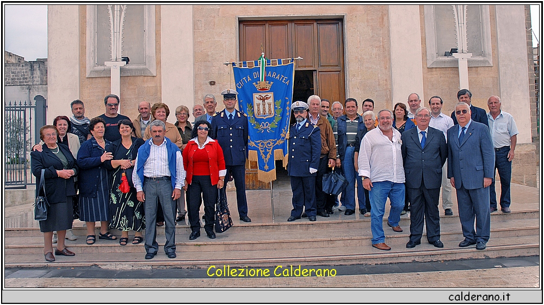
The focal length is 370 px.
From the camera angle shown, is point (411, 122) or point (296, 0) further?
point (296, 0)

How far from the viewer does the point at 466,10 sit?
31.9 ft

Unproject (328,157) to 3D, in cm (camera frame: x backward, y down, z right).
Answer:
(-597, 7, 92)

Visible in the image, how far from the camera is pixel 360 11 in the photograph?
9617mm

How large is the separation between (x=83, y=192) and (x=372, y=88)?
7174 mm

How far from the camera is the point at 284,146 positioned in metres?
6.12

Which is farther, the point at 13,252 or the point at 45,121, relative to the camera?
the point at 45,121

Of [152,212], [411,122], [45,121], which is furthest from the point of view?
[45,121]

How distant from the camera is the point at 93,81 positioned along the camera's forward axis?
9.59 metres

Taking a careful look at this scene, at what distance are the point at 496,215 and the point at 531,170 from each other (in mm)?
4780

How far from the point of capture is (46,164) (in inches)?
189

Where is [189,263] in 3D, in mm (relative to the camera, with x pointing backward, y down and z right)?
(-4762, 1429, -1066)

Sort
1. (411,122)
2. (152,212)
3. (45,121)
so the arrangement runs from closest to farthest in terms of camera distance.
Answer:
1. (152,212)
2. (411,122)
3. (45,121)

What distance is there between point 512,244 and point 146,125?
552 cm

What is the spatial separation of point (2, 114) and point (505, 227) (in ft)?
26.8

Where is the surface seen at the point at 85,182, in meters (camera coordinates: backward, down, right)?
(-5.26, 0.42, -2.64)

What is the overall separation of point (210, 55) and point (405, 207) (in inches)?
241

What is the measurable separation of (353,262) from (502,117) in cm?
359

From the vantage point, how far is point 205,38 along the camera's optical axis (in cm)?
957

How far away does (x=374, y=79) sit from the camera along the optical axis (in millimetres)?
9578

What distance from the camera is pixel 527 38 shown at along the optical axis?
9.86 metres

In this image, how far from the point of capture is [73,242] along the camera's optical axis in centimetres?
555
